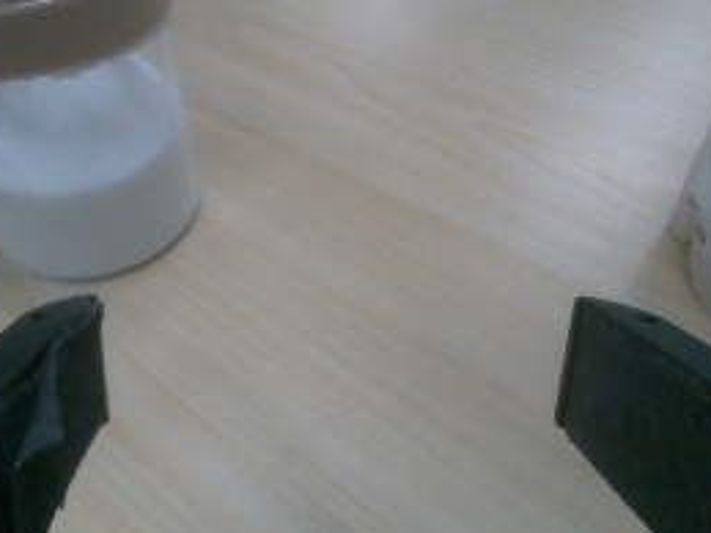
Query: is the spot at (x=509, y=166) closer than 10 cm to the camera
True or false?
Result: false
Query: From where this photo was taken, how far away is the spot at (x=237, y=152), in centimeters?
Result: 25.1
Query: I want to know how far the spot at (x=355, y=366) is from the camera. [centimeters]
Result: 18.0
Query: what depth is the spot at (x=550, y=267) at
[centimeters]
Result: 21.4
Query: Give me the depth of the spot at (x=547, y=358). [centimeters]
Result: 18.7
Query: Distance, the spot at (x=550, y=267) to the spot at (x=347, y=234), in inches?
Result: 2.8
